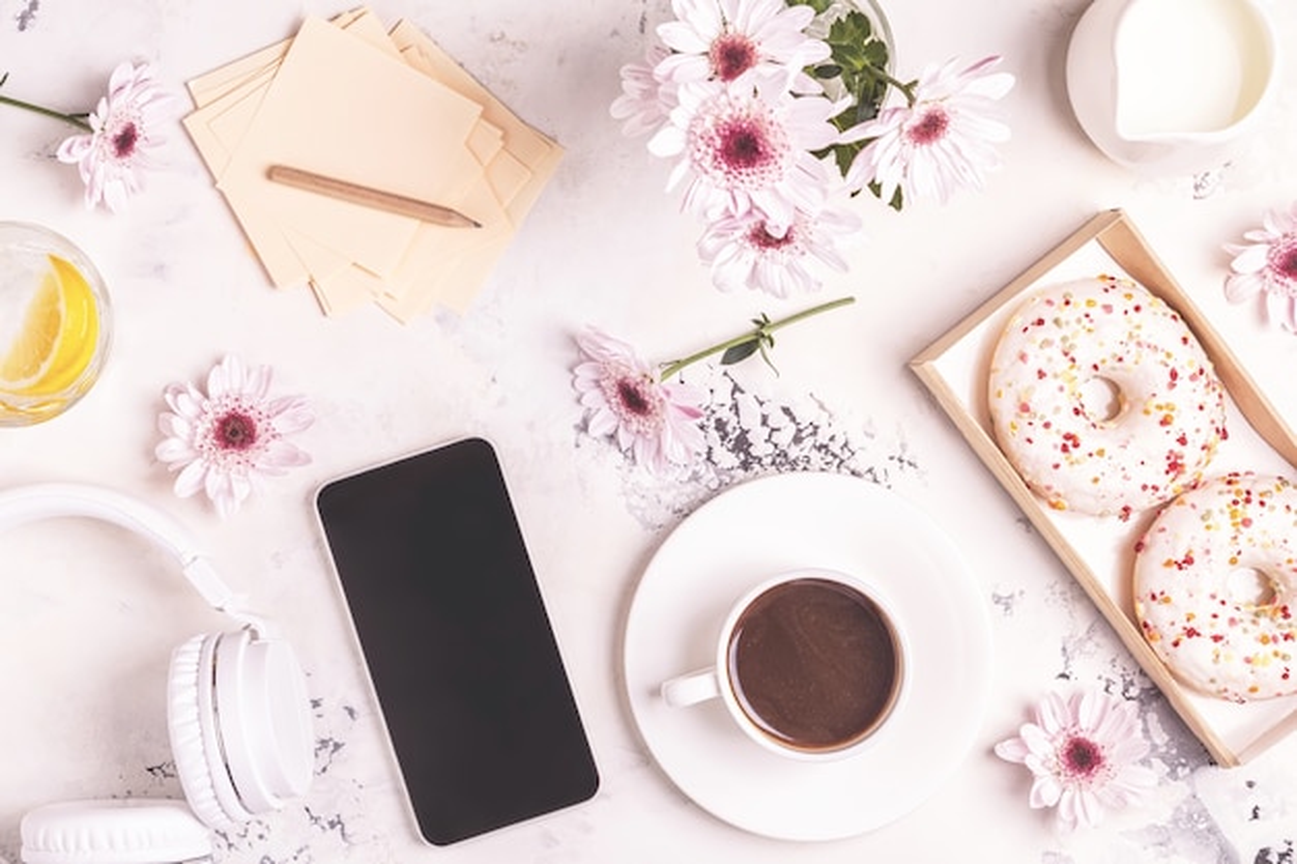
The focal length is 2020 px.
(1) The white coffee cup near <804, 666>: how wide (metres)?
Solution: 0.071m
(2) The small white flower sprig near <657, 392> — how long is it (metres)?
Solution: 0.113m
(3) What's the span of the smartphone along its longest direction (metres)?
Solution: 0.149m
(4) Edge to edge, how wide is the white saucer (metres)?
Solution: 0.141m
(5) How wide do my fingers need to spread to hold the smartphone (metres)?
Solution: 0.073m
